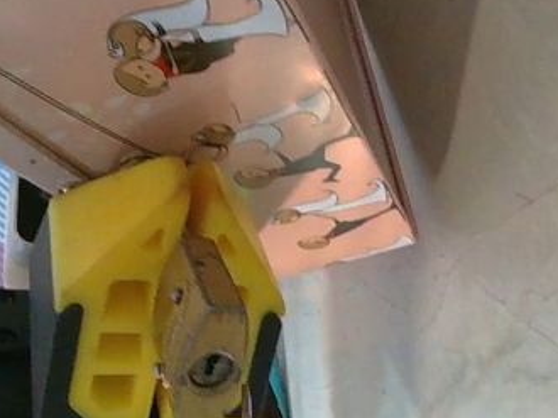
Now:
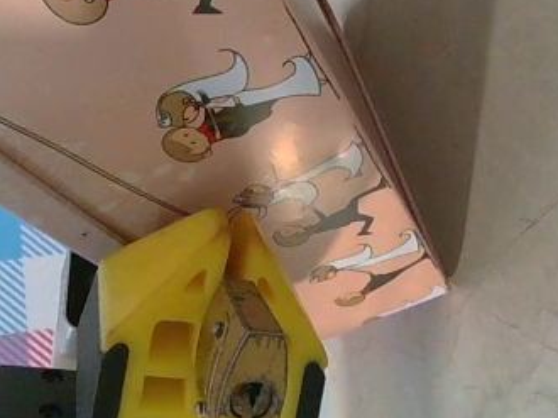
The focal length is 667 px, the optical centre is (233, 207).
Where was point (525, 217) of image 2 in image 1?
[522, 193]
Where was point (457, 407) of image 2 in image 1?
[437, 365]
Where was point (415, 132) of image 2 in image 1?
[414, 81]
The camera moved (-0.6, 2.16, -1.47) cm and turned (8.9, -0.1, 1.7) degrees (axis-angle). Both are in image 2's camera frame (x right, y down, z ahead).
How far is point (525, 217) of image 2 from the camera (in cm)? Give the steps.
Match in image 1: (522, 193)
Lens distortion: small
Corrected for the turn = (522, 193) rotated by (-8.9, 0.1, -1.7) degrees = (527, 288)
Parallax in y = 288 - 217 = 71 px
Pixels from centre = 288 - 207 = 81 px
Depth = (focal length * move down - pixels from centre * move ahead) / parallax = (667 * 2.16 - 81 * (-1.47)) / 71 = (1440.72 - (-119.07)) / 71 = 1559.79 / 71 = 22.0 cm
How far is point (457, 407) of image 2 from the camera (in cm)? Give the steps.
Match in image 1: (437, 365)
Lens distortion: small
Corrected for the turn = (437, 365) rotated by (-8.9, 0.1, -1.7) degrees = (455, 473)
Parallax in y = 473 - 407 = 66 px
Pixels from centre = 473 - 207 = 266 px
Depth = (focal length * move down - pixels from centre * move ahead) / parallax = (667 * 2.16 - 266 * (-1.47)) / 66 = (1440.72 - (-391.02)) / 66 = 1831.74 / 66 = 27.8 cm
